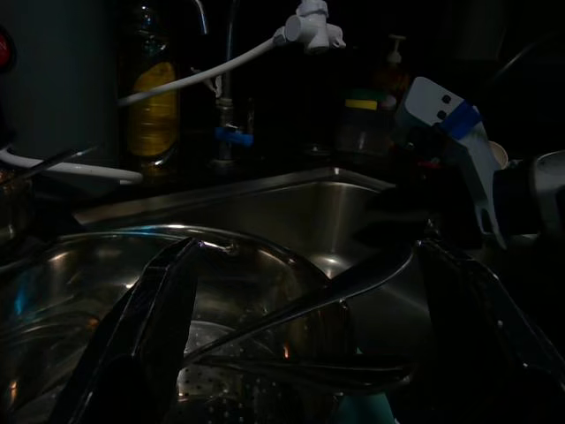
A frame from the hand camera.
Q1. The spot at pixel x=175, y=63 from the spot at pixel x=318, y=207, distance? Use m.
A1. 0.355 m

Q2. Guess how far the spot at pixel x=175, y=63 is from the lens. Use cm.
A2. 52.1 cm

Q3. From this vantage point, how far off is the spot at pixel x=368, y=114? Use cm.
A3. 81.7 cm

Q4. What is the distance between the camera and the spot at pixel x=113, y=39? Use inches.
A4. 16.0 in

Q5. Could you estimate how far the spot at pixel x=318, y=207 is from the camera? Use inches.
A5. 27.4 in

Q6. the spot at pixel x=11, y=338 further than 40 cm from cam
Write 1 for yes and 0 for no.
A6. 0

